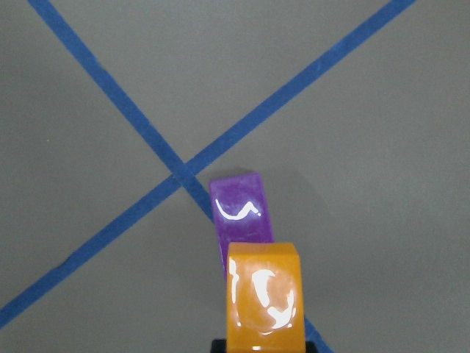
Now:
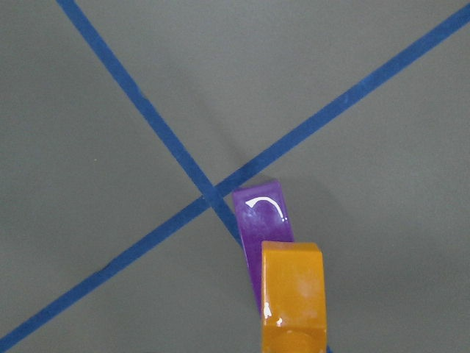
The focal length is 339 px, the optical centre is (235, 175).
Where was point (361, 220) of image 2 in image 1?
[340, 191]
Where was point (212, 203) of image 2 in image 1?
[183, 182]
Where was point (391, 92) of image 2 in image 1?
[364, 57]
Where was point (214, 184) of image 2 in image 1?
[184, 162]
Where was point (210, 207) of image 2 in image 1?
[181, 187]
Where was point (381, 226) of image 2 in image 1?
[361, 197]
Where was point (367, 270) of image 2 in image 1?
[349, 243]
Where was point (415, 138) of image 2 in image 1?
[389, 104]
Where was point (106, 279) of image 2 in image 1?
[67, 275]
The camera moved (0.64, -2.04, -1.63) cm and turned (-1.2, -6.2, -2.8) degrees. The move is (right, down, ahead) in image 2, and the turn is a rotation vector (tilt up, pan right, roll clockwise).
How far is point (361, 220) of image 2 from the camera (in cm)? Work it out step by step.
Same point in image 1: (340, 191)
Lens distortion: small
With the camera's turn undone = (340, 191) rotated by (1.2, 6.2, 2.8) degrees = (381, 191)
Parallax in y = 191 - 220 = -29 px
Pixels from centre = 191 - 175 = 16 px
Depth = (focal length * move down - pixels from centre * move ahead) / parallax = (339 * (-2.04) - 16 * (-1.63)) / (-29) = (-691.56 - (-26.08)) / (-29) = -665.48 / (-29) = 22.9 cm
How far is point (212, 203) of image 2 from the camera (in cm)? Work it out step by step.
Same point in image 1: (183, 182)
Lens distortion: small
With the camera's turn undone = (183, 182) rotated by (1.2, 6.2, 2.8) degrees = (220, 173)
Parallax in y = 173 - 203 = -30 px
Pixels from centre = 173 - 175 = -2 px
Depth = (focal length * move down - pixels from centre * move ahead) / parallax = (339 * (-2.04) - (-2) * (-1.63)) / (-30) = (-691.56 - 3.26) / (-30) = -694.82 / (-30) = 23.2 cm
